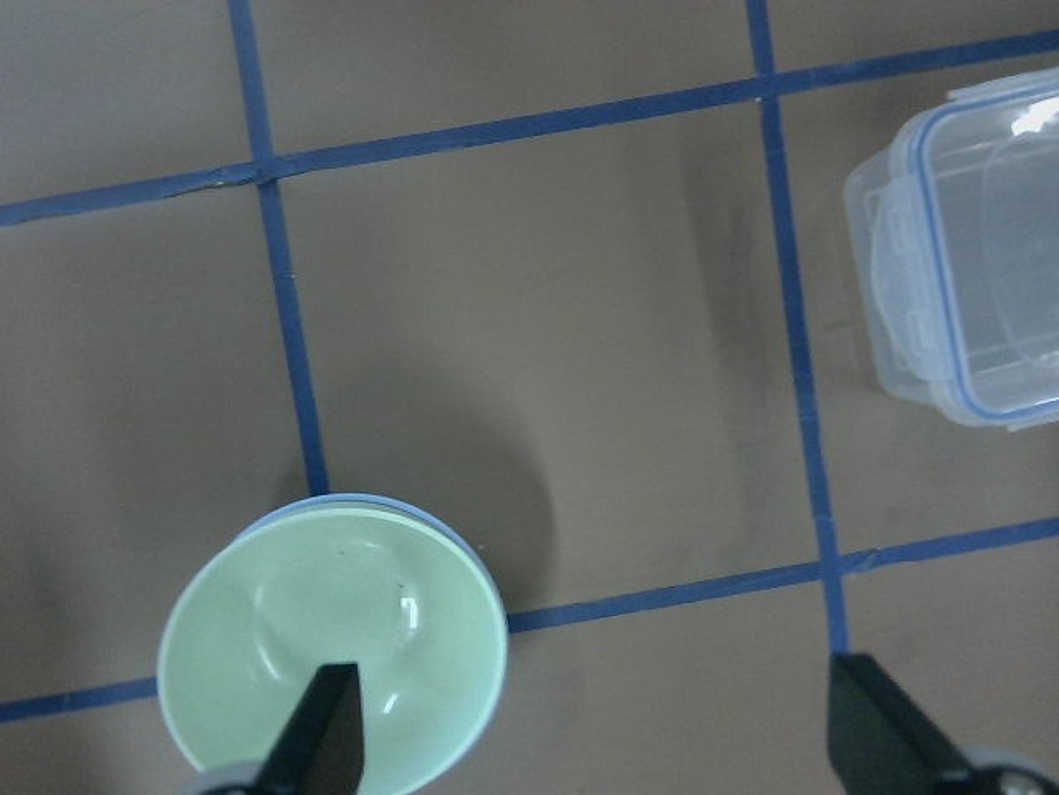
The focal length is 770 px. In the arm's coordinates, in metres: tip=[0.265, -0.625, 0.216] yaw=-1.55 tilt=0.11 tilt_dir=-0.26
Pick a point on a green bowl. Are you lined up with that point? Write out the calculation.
Green bowl: pixel (340, 578)
Going straight down, the gripper lands at: (545, 511)
Offset right in the picture ≈ -0.099 m
Offset up in the picture ≈ -0.026 m
Picture right, in the arm's axes = (cos(yaw), sin(yaw)) = (cos(-1.55), sin(-1.55)) = (0.021, -1.000)
Picture up, in the arm's axes = (-sin(yaw), cos(yaw)) = (1.000, 0.021)
Move = offset right × picture right + offset up × picture up = -0.099 × (0.021, -1.000) + (-0.026) × (1.000, 0.021) = (-0.028, 0.098) m
Target = tip + move = (0.265, -0.625) + (-0.028, 0.098) = (0.237, -0.527) m
Length of the move = √((-0.028)² + 0.098²) = 0.102 m
Lined up (within 0.02 m)? 0.102 ≥ 0.02, so no
